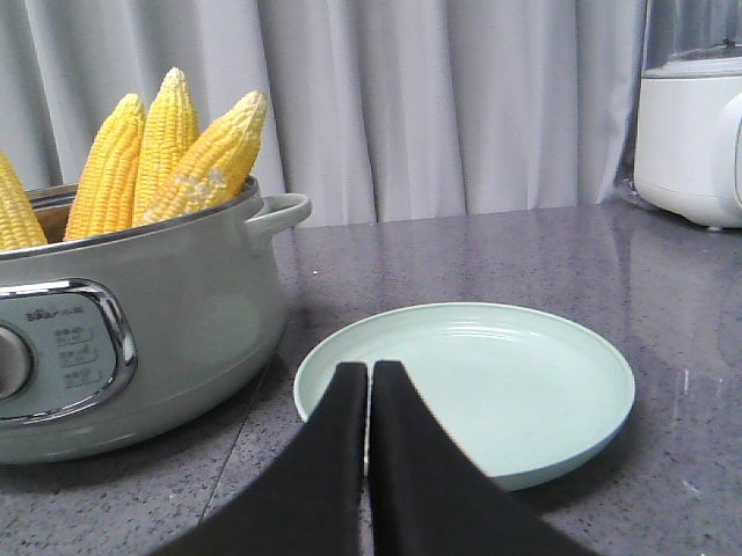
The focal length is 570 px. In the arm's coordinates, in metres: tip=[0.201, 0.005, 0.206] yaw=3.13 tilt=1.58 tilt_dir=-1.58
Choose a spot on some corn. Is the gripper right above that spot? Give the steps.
Corn: pixel (209, 156)
Where the gripper would land: below the picture
Offset right in the picture ≈ -0.107 m
Offset up in the picture ≈ 0.295 m
Picture right, in the arm's axes = (cos(yaw), sin(yaw)) = (cos(3.13), sin(3.13)) = (-1.000, 0.012)
Picture up, in the arm's axes = (-sin(yaw), cos(yaw)) = (-0.012, -1.000)
Move = offset right · picture right + offset up · picture up = -0.107 · (-1.000, 0.012) + 0.295 · (-0.012, -1.000) = (0.103, -0.296) m
Goal = tip + move = (0.201, 0.005) + (0.103, -0.296) = (0.304, -0.291) m
Length of the move = √(0.103² + (-0.296)²) = 0.313 m
Lined up (within 0.02 m)? 0.313 ≥ 0.02, so no
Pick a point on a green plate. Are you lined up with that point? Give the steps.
Green plate: pixel (500, 371)
Where the gripper would land: below the picture
Offset right in the picture ≈ 0.081 m
Offset up in the picture ≈ 0.228 m
Picture right, in the arm's axes = (cos(yaw), sin(yaw)) = (cos(3.13), sin(3.13)) = (-1.000, 0.012)
Picture up, in the arm's axes = (-sin(yaw), cos(yaw)) = (-0.012, -1.000)
Move = offset right · picture right + offset up · picture up = 0.081 · (-1.000, 0.012) + 0.228 · (-0.012, -1.000) = (-0.084, -0.227) m
Goal = tip + move = (0.201, 0.005) + (-0.084, -0.227) = (0.117, -0.222) m
Length of the move = √((-0.084)² + (-0.227)²) = 0.242 m
Lined up (within 0.02 m)? 0.242 ≥ 0.02, so no
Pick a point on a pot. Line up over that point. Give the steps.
Pot: pixel (173, 335)
Where the gripper would land: below the picture
Offset right in the picture ≈ -0.112 m
Offset up in the picture ≈ 0.188 m
Picture right, in the arm's axes = (cos(yaw), sin(yaw)) = (cos(3.13), sin(3.13)) = (-1.000, 0.012)
Picture up, in the arm's axes = (-sin(yaw), cos(yaw)) = (-0.012, -1.000)
Move = offset right · picture right + offset up · picture up = -0.112 · (-1.000, 0.012) + 0.188 · (-0.012, -1.000) = (0.110, -0.189) m
Goal = tip + move = (0.201, 0.005) + (0.110, -0.189) = (0.311, -0.184) m
Length of the move = √(0.110² + (-0.189)²) = 0.219 m
Lined up before the move (within 0.02 m)? 0.219 ≥ 0.02, so no
